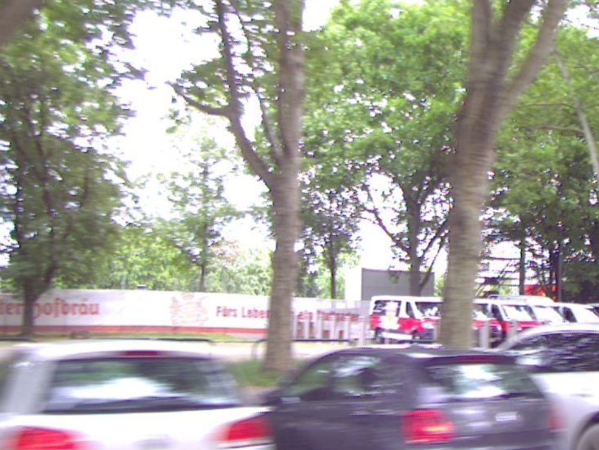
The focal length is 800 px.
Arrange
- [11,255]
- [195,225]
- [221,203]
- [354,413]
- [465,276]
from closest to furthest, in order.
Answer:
1. [354,413]
2. [465,276]
3. [11,255]
4. [221,203]
5. [195,225]

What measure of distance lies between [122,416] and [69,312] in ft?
118

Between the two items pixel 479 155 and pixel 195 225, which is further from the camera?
pixel 195 225

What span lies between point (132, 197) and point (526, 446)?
45.4 metres

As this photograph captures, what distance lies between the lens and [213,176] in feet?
162

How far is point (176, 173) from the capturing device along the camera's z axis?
165 ft

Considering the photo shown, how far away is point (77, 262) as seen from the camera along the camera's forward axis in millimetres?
37597

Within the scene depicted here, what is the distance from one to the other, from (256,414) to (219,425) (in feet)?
1.25

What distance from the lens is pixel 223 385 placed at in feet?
17.1

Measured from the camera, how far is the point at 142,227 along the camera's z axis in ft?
157

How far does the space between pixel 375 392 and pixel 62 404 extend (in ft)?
7.61

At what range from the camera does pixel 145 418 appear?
462cm

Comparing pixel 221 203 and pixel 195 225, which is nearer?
pixel 221 203

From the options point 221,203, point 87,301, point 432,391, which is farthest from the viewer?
point 221,203

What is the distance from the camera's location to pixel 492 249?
63013 millimetres

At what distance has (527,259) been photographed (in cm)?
4779

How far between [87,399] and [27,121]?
3213cm

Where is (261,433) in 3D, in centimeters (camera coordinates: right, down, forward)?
(-26, 135, 535)

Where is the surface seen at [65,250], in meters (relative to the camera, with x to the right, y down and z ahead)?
(-9.62, 1.09, 34.68)

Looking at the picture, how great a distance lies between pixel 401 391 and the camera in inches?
222

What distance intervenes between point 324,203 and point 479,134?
124 ft

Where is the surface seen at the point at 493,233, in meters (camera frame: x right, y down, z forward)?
(13.00, 0.45, 52.68)

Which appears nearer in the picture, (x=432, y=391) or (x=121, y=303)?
(x=432, y=391)
